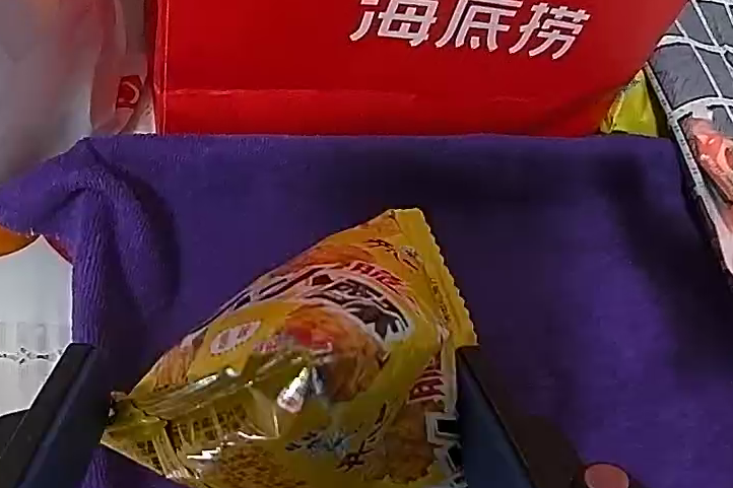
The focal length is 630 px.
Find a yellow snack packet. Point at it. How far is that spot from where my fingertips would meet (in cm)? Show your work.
Where the fingertips would meet: pixel (275, 357), depth ≈ 13.1 cm
Yellow snack packet: pixel (311, 400), depth ≈ 9.1 cm
Ahead = object depth - fingertip depth = 9.1 - 13.1 = -4.0 cm
Right of the fingertips ≈ 0.5 cm
Down from the fingertips ≈ -0.4 cm
Distance = sqrt(ahead^2 + right^2 + down^2) = sqrt((-4.0)^2 + 0.5^2 + (-0.4)^2) = 4.1 cm
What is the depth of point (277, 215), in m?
0.245
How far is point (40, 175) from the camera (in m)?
0.204
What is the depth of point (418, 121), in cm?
25.6
